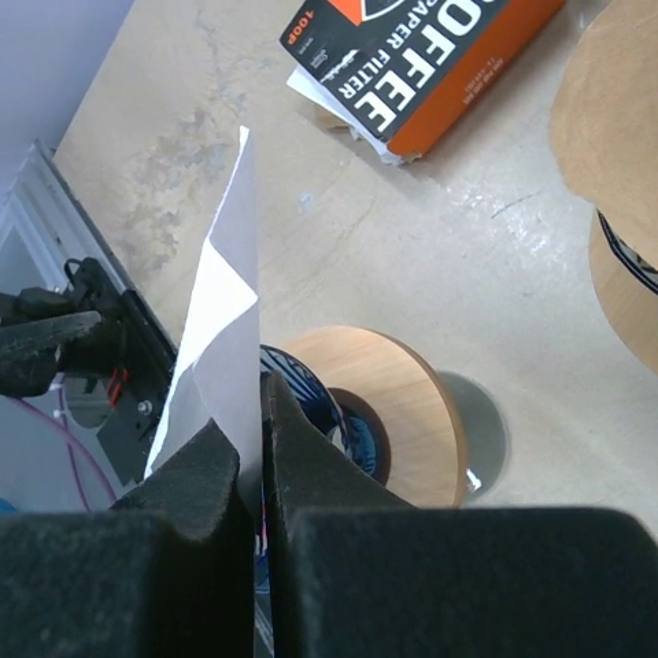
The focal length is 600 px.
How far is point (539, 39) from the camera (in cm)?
36.5
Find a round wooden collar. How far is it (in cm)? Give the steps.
Position in the image: (361, 362)
Edge pixels: (333, 326), (463, 498)
Span in pixels = √((463 - 333)² + (498 - 326)²) = 216 px
True span ≈ 9.5 cm
Depth = focal length × true span / span in pixels = 600 × 9.5 / 216 = 26.4 cm
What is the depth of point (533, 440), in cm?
35.6
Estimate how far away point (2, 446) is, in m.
0.732
